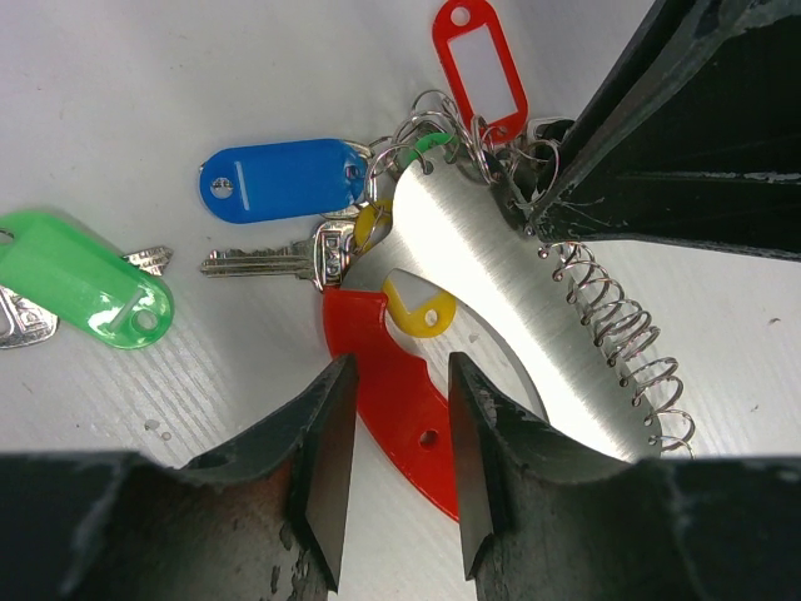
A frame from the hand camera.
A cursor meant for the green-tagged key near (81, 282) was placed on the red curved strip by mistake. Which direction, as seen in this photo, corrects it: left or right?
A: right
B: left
B
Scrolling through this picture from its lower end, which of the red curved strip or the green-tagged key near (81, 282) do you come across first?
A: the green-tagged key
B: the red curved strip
B
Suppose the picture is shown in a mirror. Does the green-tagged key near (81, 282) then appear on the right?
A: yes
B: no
A
